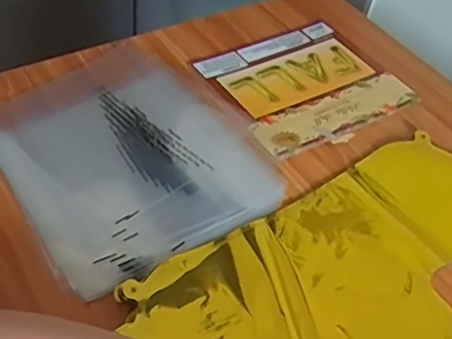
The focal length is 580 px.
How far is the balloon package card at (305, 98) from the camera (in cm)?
62.5
